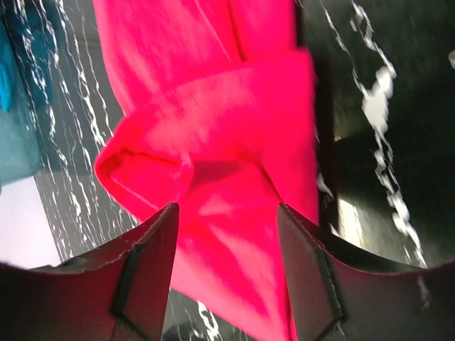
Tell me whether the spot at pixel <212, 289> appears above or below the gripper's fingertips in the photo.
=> Below.
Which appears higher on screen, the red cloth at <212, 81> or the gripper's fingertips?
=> The red cloth at <212, 81>.
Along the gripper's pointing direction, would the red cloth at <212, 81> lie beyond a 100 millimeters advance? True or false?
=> False.
